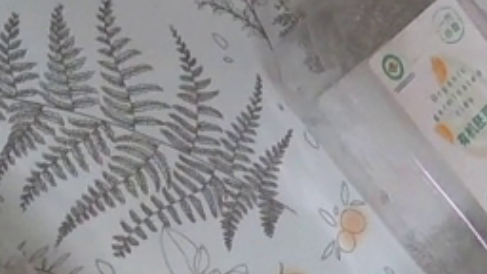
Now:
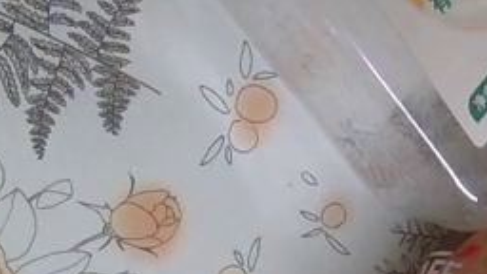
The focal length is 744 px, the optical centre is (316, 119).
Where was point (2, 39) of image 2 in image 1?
[208, 178]
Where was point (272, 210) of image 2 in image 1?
out of view
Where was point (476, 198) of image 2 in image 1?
out of view
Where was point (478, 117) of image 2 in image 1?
out of view
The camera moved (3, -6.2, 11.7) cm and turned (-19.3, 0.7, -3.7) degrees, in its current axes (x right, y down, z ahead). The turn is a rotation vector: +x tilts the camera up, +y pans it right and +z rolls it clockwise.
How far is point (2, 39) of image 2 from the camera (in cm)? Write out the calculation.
In image 1: (208, 178)
Lens distortion: small
Without the rotation = (208, 178) rotated by (19.3, -0.7, 3.7) degrees = (200, -85)
Parallax in x = 200 - 2 = 198 px
Pixels from centre = 200 - 316 = -116 px
Depth = (focal length * move right - pixels from centre * move ahead) / parallax = (744 * 3 - (-116) * 11.7) / 198 = (2232 - (-1357.2)) / 198 = 3589.2 / 198 = 18.1 cm
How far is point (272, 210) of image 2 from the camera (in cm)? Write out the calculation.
In image 1: out of view, so can't triangulate
Estimated depth ≈ 21.9 cm
